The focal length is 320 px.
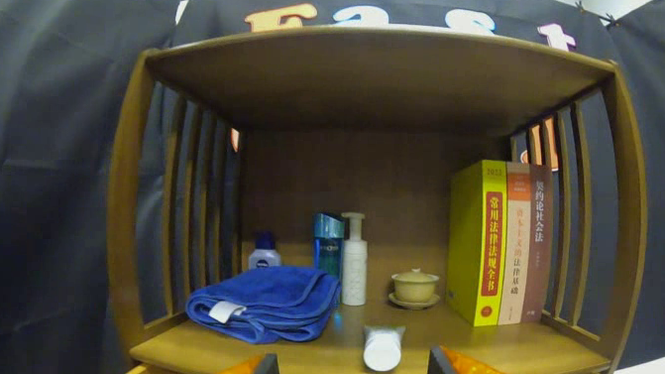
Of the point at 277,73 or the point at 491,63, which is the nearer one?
the point at 491,63

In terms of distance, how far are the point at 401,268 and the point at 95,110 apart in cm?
96.2

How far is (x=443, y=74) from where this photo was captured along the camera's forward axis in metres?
0.411

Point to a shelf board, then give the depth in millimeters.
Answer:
[374, 71], 423 millimeters

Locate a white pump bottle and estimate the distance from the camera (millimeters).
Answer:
(354, 260), 579 millimeters

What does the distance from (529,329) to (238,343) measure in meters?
0.445

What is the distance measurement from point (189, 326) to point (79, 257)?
481mm

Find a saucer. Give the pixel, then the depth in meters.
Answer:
(415,306), 0.521 meters

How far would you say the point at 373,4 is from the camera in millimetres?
1058

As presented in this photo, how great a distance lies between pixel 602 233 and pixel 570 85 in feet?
2.261

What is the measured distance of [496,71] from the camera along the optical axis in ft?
1.243

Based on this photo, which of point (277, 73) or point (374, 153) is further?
point (374, 153)

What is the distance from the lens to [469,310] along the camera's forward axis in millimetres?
478

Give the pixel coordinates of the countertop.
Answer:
(502,354)

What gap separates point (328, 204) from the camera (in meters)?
0.678

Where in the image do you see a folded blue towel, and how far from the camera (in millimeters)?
(267, 305), 420 millimeters

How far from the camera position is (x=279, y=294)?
1.492 ft

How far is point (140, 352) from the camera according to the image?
0.996 ft

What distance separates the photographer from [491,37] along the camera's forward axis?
1.010ft

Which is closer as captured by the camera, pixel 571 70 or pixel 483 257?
pixel 571 70

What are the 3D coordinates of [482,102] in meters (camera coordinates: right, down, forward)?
(0.245, -0.169, 0.488)

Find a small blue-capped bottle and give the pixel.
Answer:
[264,252]

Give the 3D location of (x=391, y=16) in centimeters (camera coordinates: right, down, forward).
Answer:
(20.3, -73.6, 103.7)
